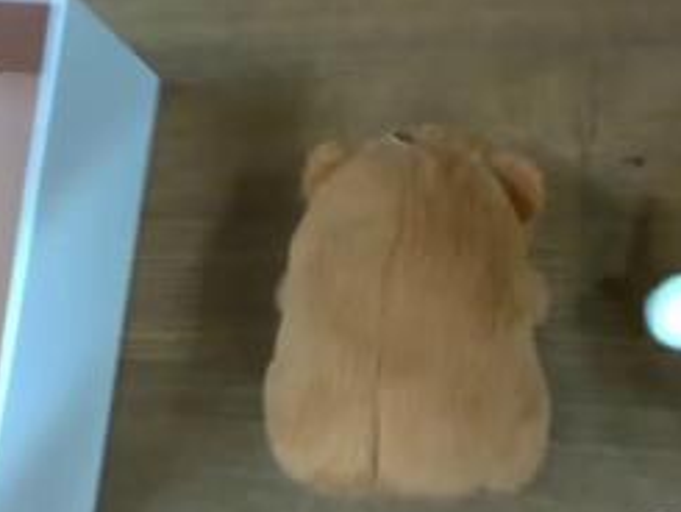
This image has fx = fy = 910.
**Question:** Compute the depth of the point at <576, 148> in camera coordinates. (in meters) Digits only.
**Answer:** 0.317

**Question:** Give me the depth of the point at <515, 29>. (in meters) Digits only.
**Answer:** 0.324

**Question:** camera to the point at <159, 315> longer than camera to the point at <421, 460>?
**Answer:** yes

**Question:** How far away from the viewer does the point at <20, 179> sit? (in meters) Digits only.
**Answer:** 0.336

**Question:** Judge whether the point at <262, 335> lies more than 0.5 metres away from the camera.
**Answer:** no

